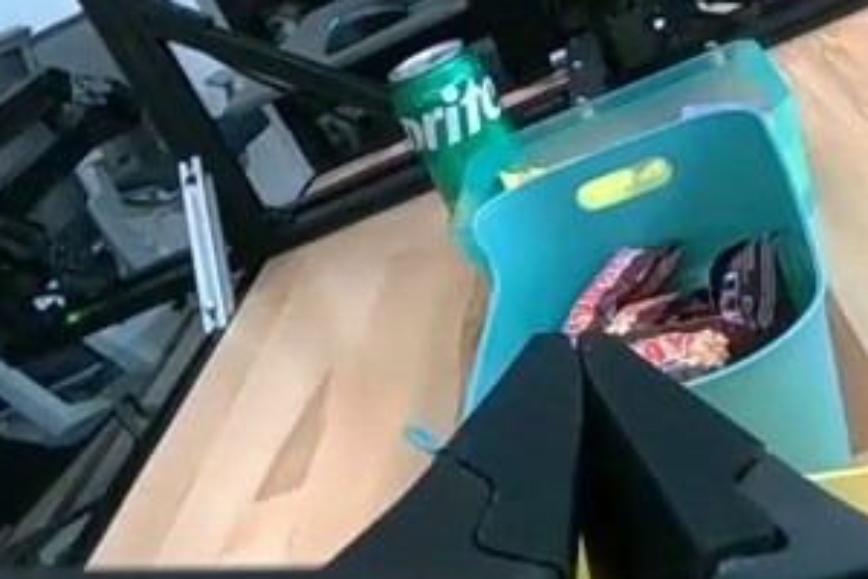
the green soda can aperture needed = 2.4 in
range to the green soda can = 23.6 in
